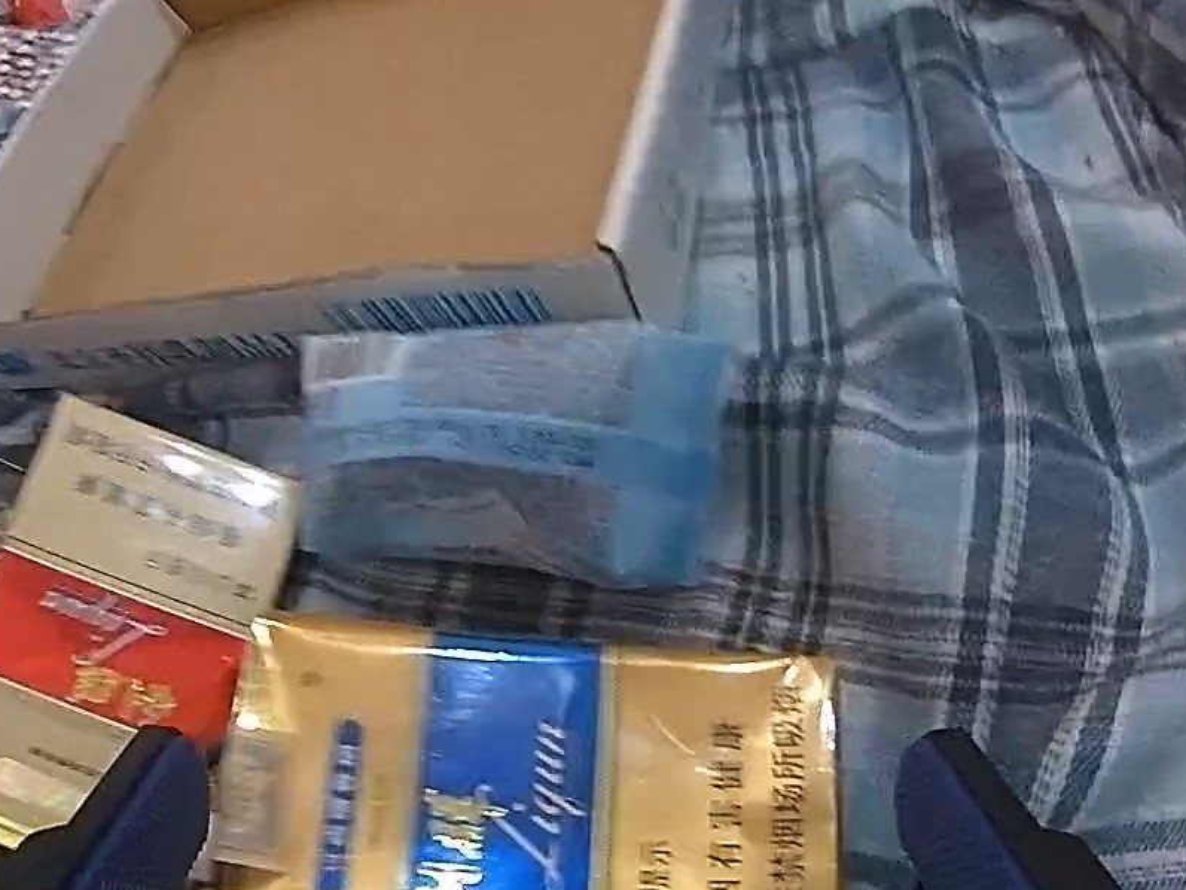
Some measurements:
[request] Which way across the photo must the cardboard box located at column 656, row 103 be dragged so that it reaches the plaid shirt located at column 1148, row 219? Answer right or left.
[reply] right
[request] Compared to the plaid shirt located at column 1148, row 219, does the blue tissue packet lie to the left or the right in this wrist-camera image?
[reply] left
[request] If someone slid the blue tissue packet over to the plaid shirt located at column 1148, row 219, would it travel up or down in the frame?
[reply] up
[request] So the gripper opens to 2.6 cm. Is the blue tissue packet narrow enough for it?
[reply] no
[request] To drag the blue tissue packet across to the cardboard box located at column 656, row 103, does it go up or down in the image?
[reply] up
